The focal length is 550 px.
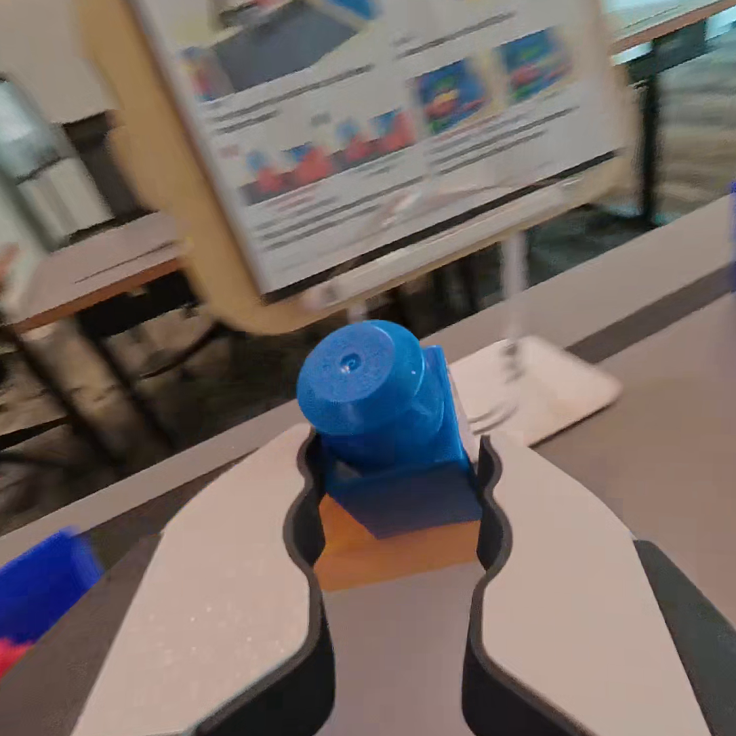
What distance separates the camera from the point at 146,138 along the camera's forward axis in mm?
379

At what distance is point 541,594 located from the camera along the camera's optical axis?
74mm

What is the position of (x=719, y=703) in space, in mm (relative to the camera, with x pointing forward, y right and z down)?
(57, 43, 41)

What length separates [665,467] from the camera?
37.7 centimetres

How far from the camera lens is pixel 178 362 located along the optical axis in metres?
2.555

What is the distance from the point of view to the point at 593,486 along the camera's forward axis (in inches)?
15.05

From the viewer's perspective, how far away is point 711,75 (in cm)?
436.9

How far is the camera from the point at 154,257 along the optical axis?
163.1 centimetres

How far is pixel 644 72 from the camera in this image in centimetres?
193.4

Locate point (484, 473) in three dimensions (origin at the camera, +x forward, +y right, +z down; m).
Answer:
(0.117, 0.027, 0.025)

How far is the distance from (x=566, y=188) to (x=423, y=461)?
366mm

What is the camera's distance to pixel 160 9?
37.8 centimetres

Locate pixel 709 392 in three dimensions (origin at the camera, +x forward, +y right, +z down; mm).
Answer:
(431, 281, 26)
